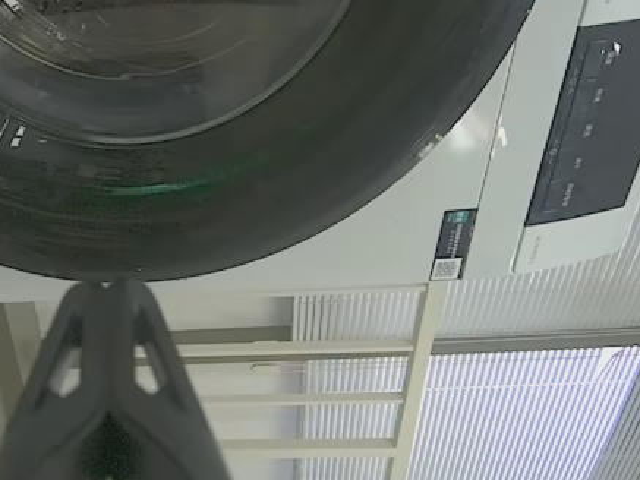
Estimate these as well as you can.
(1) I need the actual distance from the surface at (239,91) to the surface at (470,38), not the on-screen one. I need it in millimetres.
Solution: Close to 139 millimetres.
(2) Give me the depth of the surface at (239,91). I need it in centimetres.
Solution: It's about 46.8 centimetres away.
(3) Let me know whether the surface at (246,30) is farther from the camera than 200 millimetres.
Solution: Yes
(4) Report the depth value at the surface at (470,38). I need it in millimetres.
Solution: About 428 millimetres from the camera.
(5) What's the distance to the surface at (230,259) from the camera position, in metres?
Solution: Estimated at 0.496 metres.
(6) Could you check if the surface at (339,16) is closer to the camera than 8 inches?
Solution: No
